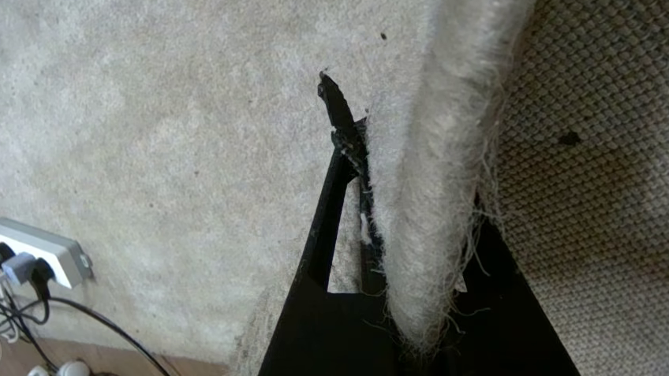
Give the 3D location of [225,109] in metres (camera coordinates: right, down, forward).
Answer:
(-0.083, -0.060, 0.389)

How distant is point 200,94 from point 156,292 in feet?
1.01

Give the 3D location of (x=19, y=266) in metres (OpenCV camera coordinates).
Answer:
(-0.402, 0.100, 0.666)

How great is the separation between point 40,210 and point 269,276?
38.7cm

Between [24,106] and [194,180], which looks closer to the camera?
[194,180]

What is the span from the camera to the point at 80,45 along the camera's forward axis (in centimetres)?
44.7

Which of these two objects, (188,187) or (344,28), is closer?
(344,28)

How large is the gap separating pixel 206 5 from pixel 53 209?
431mm

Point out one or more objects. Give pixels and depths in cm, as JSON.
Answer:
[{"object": "white power strip", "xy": [36, 251], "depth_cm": 67.1}]

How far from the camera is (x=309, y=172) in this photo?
374mm

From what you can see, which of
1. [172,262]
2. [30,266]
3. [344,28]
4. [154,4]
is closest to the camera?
[344,28]

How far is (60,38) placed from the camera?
1.508ft

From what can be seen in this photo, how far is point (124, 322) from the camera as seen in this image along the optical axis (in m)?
0.71

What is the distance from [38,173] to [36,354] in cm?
57.8

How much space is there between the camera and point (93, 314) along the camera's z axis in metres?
0.75

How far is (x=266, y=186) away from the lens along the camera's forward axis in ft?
1.34

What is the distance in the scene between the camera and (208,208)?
46.7 cm

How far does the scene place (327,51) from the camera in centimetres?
31.3
